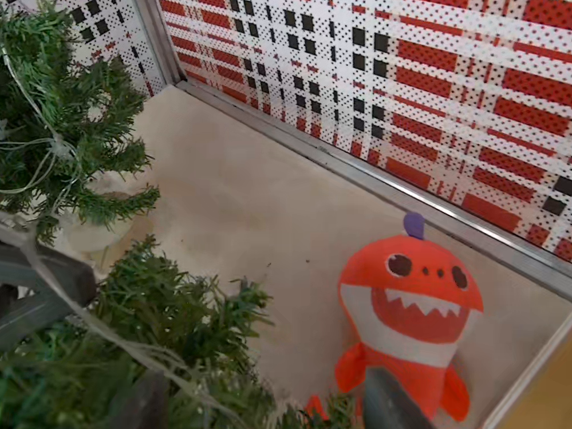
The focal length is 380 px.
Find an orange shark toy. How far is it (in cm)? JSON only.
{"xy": [410, 295], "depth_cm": 33.6}
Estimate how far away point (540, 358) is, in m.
0.319
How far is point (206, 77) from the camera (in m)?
0.790
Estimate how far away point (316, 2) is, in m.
0.488
